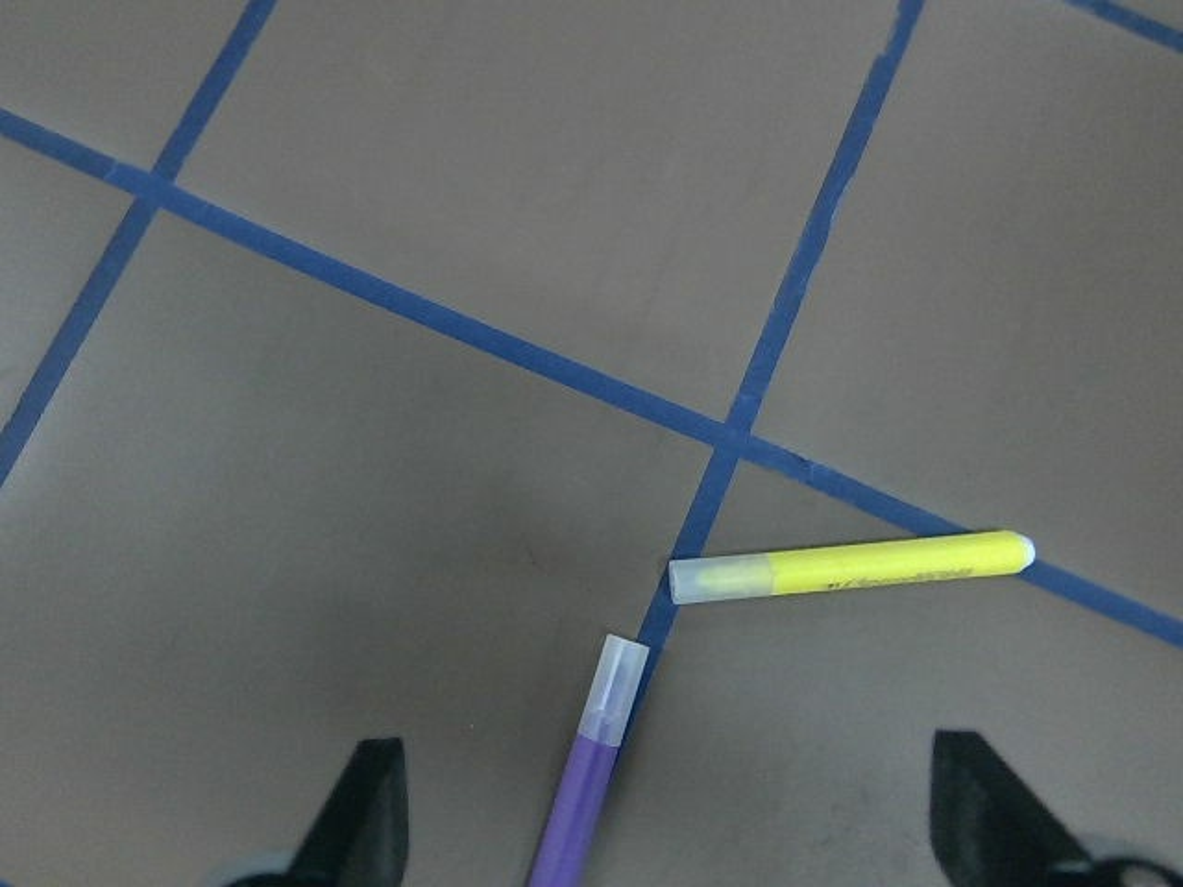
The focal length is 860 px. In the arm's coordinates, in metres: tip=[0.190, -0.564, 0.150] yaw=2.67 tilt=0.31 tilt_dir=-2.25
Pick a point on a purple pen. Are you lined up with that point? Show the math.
Purple pen: at (564, 845)
Going straight down, the gripper lands at: (611, 688)
Gap right in the picture: about -0.017 m
Gap up in the picture: about -0.051 m
Picture right, in the arm's axes = (cos(yaw), sin(yaw)) = (cos(2.67), sin(2.67)) = (-0.891, 0.454)
Picture up, in the arm's axes = (-sin(yaw), cos(yaw)) = (-0.454, -0.891)
Move = gap right * picture right + gap up * picture up = -0.017 * (-0.891, 0.454) + (-0.051) * (-0.454, -0.891) = (0.038, 0.038) m
New position = tip + move = (0.190, -0.564) + (0.038, 0.038) = (0.228, -0.526) m
Length of the move = sqrt(0.038^2 + 0.038^2) = 0.054 m
Lined up (within 0.02 m)? 0.054 >= 0.02, so no
